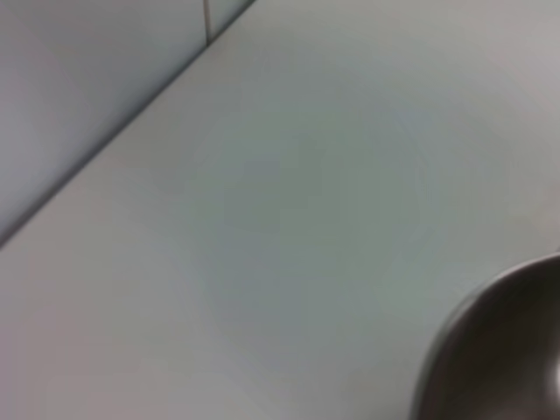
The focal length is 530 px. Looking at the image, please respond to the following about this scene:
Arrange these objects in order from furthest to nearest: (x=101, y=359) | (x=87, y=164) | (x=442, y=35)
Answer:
(x=442, y=35) > (x=87, y=164) > (x=101, y=359)

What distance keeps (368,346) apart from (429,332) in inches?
1.42

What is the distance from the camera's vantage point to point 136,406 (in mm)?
275

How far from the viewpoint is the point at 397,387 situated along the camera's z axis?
0.28m

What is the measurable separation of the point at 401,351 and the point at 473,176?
0.14 meters

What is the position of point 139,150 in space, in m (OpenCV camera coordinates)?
(-0.093, -0.042, 0.370)

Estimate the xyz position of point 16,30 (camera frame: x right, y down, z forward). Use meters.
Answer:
(-0.133, -0.094, 0.278)

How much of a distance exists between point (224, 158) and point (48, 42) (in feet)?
0.42

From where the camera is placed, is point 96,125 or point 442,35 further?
point 442,35

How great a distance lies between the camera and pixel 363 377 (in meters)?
0.29

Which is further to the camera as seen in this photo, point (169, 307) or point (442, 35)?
point (442, 35)

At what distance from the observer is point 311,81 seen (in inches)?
16.33

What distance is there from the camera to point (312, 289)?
1.031 ft

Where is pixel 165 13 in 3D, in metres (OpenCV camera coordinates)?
(-0.078, -0.144, 0.388)

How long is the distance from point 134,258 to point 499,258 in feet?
0.73

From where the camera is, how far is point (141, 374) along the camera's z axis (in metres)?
0.28

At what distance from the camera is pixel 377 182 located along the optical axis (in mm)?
361

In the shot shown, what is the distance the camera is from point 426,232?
340 mm

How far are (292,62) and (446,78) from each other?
122mm

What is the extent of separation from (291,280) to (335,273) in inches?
1.06

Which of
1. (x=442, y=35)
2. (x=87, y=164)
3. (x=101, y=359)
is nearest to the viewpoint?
(x=101, y=359)

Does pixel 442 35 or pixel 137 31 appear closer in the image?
pixel 137 31

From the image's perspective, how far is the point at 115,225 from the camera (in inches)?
13.20
